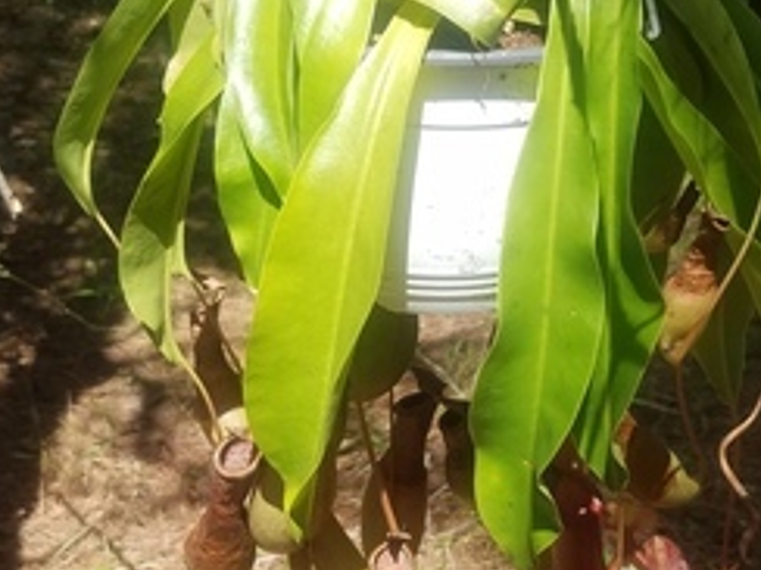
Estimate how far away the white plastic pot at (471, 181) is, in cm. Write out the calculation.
Endpoints: (483, 51), (436, 314)
Actual size: about 17.1 cm
Apparent size = sqrt((483 - 436)^2 + (314 - 51)^2) = 267 px
Focal length: about 1370 px
Depth = focal length * actual size / apparent size = 1370 * 17.1 / 267 = 87.7 cm
